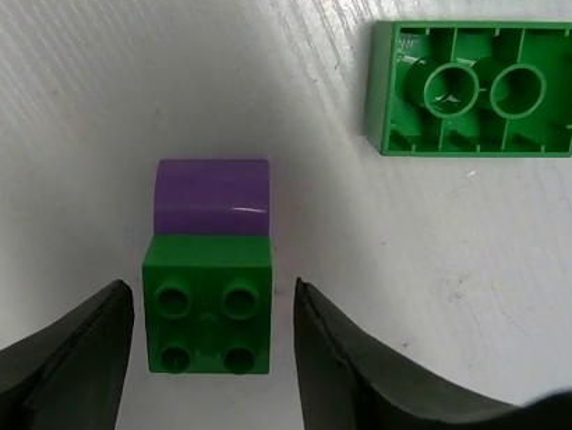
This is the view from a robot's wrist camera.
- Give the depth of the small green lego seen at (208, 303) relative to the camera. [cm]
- About 13.1 centimeters
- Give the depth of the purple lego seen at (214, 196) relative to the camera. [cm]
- About 14.8 centimeters
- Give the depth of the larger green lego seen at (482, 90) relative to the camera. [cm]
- About 13.8 centimeters
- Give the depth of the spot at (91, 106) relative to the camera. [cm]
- About 15.1 centimeters
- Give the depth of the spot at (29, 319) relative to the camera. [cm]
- About 17.3 centimeters
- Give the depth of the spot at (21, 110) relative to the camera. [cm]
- About 15.0 centimeters
